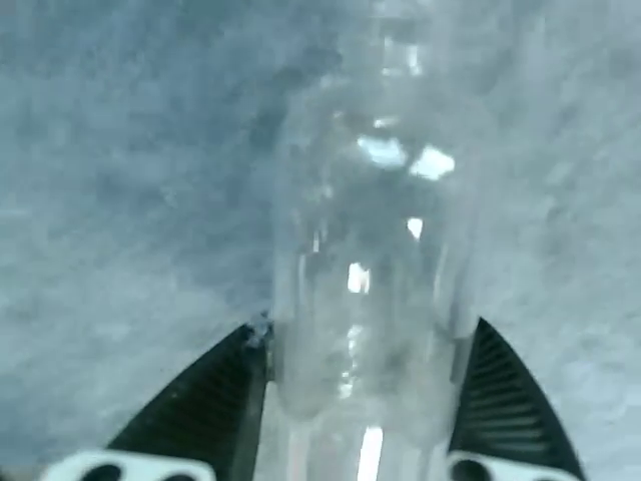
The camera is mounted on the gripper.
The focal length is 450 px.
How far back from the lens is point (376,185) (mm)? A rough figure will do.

101

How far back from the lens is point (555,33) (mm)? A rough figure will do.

91

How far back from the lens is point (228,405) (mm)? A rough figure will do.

91

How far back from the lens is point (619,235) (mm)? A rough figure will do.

107

